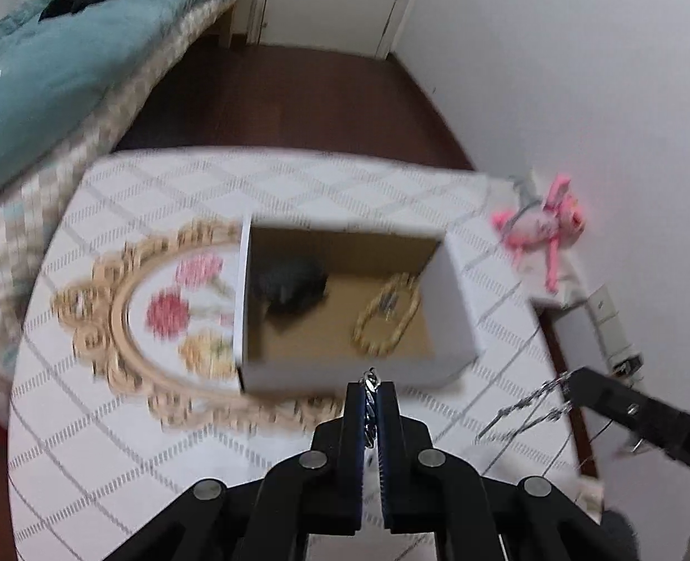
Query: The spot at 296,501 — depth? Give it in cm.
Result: Seen from the camera, the spot at 296,501 lies at a depth of 7.2 cm.
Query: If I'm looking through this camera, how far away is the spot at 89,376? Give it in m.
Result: From where the picture was taken, the spot at 89,376 is about 0.218 m away.
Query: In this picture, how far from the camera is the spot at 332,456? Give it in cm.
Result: The depth of the spot at 332,456 is 9.4 cm.
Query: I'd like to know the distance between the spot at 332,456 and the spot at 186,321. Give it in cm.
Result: Measured point to point, the spot at 332,456 and the spot at 186,321 are 22.0 cm apart.
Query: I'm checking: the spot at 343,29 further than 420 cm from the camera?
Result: No
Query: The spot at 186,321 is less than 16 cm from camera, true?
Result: No
